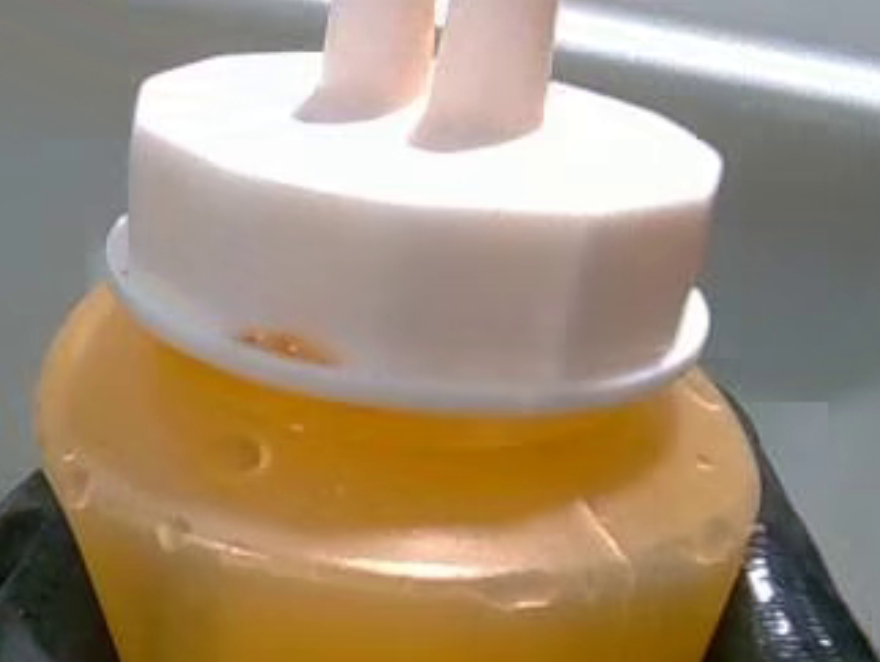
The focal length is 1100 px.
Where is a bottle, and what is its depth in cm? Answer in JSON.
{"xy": [403, 474], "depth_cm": 5.8}
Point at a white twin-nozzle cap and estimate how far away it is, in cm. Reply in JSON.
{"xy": [378, 220], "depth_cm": 5.5}
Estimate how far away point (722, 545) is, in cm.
6.3
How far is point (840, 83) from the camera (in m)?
0.247
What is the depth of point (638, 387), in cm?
6.2
